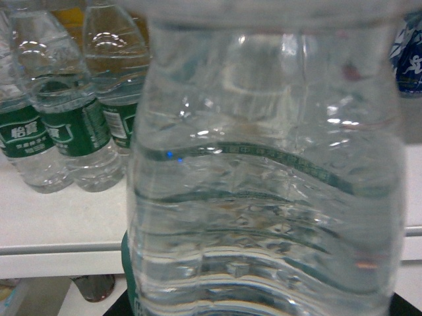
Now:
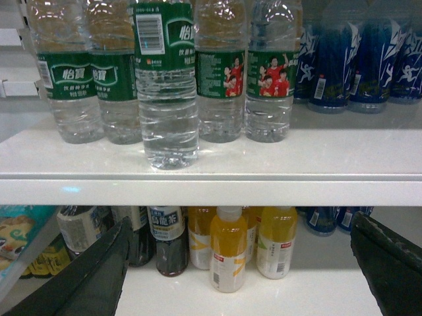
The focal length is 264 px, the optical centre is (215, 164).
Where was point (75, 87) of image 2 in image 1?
[30, 143]
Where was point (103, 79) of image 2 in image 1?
[57, 136]
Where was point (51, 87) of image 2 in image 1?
[4, 146]
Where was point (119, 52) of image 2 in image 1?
[68, 108]
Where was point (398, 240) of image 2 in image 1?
on the gripper
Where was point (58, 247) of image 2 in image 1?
hidden
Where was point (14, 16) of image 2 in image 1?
out of view
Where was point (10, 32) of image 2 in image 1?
out of view
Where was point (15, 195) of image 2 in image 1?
out of view
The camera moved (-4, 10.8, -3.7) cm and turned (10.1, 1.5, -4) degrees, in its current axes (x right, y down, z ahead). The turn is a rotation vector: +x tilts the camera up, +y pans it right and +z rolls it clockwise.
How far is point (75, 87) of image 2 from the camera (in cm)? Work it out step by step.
In image 1: (30, 143)
Lens distortion: small
Corrected for the turn = (30, 143) rotated by (-10.1, -1.5, 4) degrees = (20, 176)
Disparity in y = 176 - 87 = 89 px
Pixels from centre = 176 - 164 = 12 px
Depth = (focal length · move down - pixels from centre · move ahead) / disparity = (264 · 10.8 - 12 · (-3.7)) / 89 = (2851.2 - (-44.4)) / 89 = 2895.6 / 89 = 32.5 cm
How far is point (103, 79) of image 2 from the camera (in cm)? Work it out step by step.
In image 1: (57, 136)
Lens distortion: small
Corrected for the turn = (57, 136) rotated by (-10.1, -1.5, 4) degrees = (49, 171)
Disparity in y = 171 - 79 = 92 px
Pixels from centre = 171 - 164 = 7 px
Depth = (focal length · move down - pixels from centre · move ahead) / disparity = (264 · 10.8 - 7 · (-3.7)) / 92 = (2851.2 - (-25.9)) / 92 = 2877.1 / 92 = 31.3 cm
